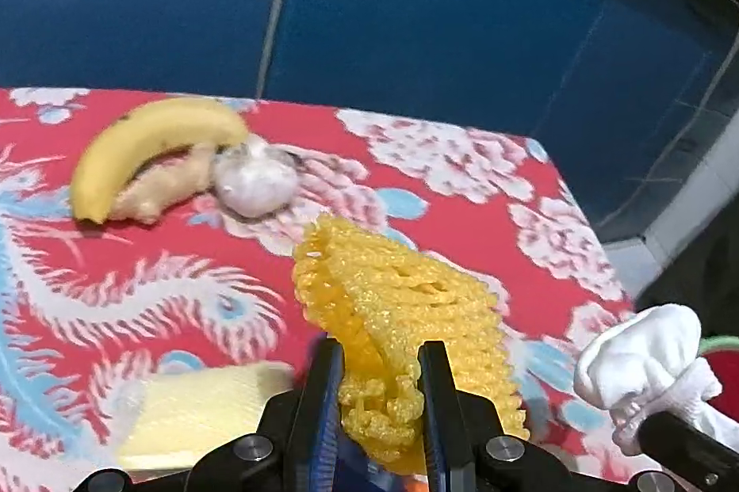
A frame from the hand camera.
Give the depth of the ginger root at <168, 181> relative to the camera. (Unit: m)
Roughly 0.281 metres

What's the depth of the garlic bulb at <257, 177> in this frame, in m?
Roughly 0.290 metres

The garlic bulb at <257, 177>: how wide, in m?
Roughly 0.054 metres

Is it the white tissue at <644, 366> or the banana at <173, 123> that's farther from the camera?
The banana

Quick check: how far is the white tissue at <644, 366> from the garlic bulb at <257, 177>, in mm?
Roughly 233 millimetres

